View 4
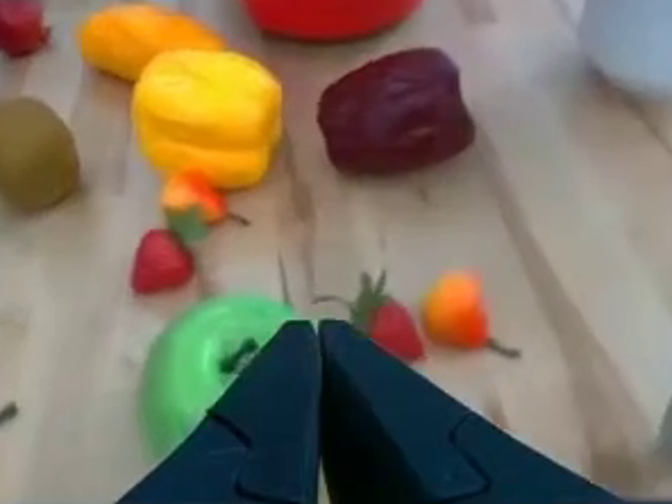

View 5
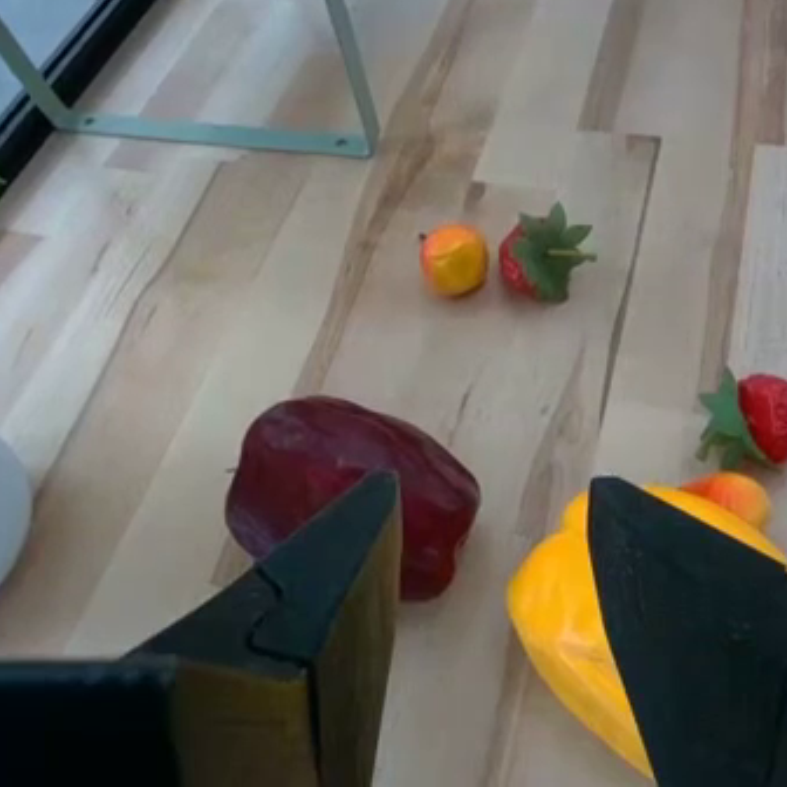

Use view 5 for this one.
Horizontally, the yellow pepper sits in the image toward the right.
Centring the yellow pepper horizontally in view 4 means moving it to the right.
